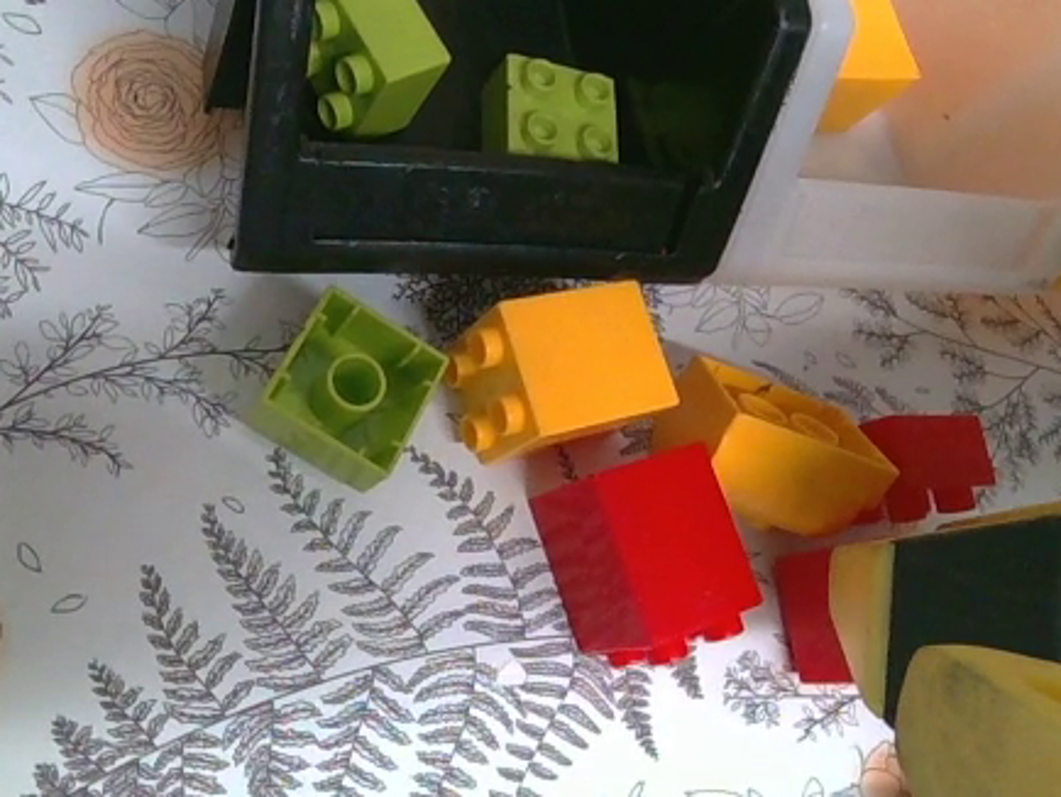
Suppose the red block near column 646, row 553 gets packed so it sits right over the green brick near column 380, row 55. In the photo, does the red block near column 646, row 553 move right or left?
(A) left
(B) right

(A) left

Tracing a straight line with your finger from the red block near column 646, row 553 toward the green brick near column 380, row 55, do you move left or right?
(A) right
(B) left

(B) left

